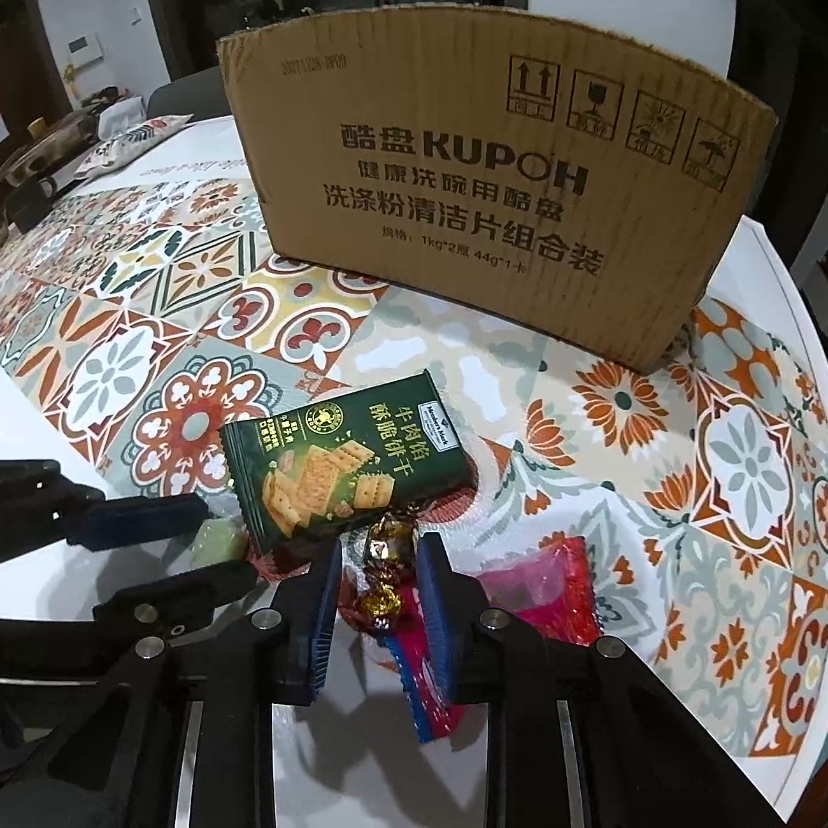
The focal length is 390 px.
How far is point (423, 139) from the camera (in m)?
0.121
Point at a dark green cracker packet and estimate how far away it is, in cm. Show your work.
Location: (321, 470)
Endpoints: (236, 494), (450, 423)
Span in the image = √((450 − 236)² + (494 − 423)²) = 225 px
Actual span ≈ 8.4 cm
Depth = focal length × actual span / span in the image = 390 × 8.4 / 225 = 14.6 cm
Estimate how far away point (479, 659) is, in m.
0.070
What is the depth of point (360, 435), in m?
0.143
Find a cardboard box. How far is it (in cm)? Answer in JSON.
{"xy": [558, 176], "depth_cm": 11.0}
